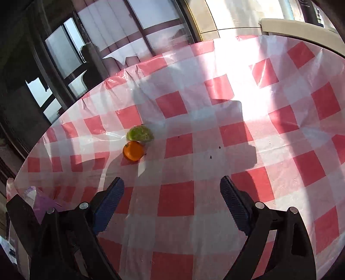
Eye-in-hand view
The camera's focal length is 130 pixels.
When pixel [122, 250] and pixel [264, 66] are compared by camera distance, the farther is pixel [264, 66].
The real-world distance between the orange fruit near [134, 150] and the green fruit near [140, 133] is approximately 37 mm.
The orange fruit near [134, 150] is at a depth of 259 mm.
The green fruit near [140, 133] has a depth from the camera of 267 mm.
